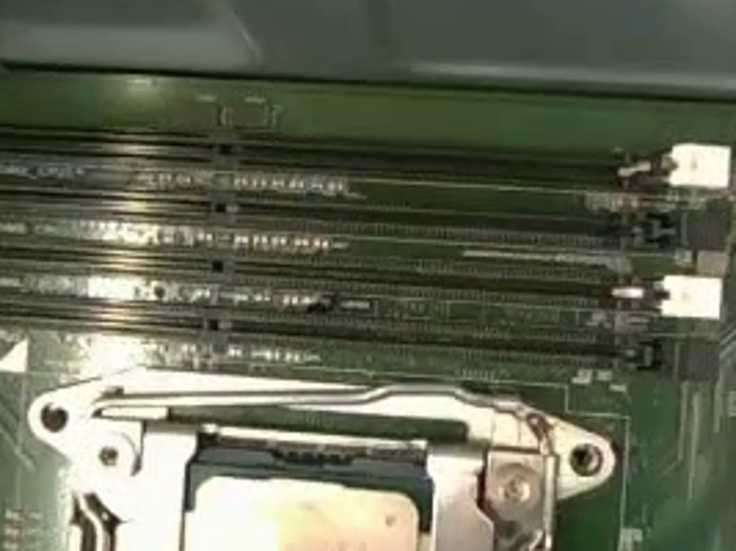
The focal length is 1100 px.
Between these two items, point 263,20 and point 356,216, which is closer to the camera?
point 263,20

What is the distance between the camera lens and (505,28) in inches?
6.31

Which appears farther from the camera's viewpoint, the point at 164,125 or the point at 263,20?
the point at 164,125

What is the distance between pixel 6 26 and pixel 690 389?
132 mm

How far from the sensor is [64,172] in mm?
195

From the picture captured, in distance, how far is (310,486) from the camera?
0.608 ft

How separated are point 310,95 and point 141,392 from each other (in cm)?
6.1

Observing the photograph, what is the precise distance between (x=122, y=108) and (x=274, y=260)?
0.04 m

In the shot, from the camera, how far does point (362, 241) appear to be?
192 mm

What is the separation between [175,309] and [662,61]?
0.09 meters

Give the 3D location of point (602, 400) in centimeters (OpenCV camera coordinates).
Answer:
(4.0, 2.2, 19.1)

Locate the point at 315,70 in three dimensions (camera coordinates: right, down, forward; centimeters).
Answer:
(-0.9, -3.6, 19.2)

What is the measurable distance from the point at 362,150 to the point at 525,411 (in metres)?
0.05

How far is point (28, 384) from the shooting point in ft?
0.64

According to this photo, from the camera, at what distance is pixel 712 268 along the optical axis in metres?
0.18

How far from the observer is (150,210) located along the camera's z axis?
0.19 m

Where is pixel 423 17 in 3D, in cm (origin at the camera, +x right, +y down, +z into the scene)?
(0.8, -3.6, 15.5)

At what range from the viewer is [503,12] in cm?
15.2

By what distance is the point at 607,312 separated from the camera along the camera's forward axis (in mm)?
188

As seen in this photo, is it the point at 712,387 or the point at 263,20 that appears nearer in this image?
the point at 263,20
